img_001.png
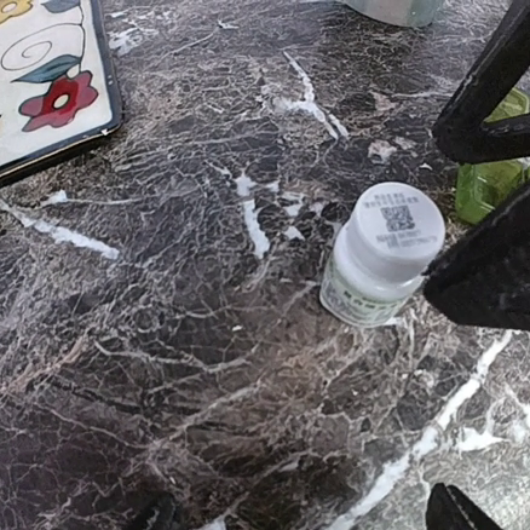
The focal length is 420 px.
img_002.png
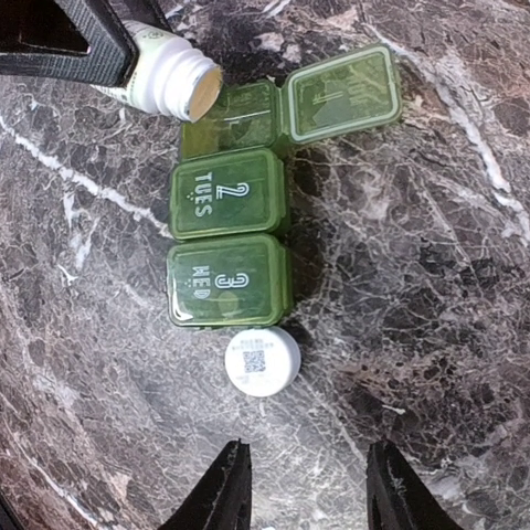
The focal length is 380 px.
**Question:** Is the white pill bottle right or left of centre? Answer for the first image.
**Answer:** Right.

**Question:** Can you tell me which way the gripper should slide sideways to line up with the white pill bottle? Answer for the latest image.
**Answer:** Left.

